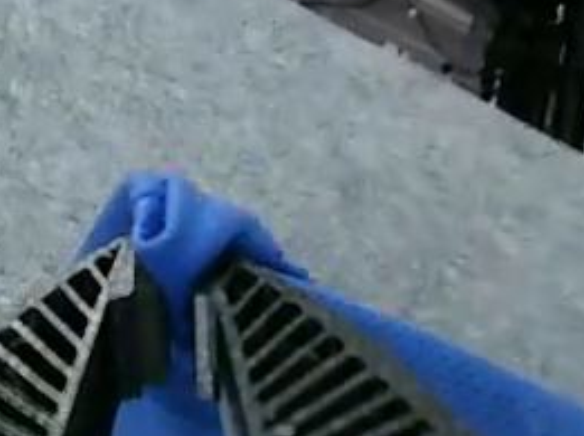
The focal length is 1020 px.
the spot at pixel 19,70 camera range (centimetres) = 35.6
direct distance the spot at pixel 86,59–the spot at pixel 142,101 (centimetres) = 2.6
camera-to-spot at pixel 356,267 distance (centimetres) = 37.7
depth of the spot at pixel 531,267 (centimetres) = 40.6
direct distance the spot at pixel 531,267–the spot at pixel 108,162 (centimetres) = 16.8
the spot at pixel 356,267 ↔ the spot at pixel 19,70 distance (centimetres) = 14.1
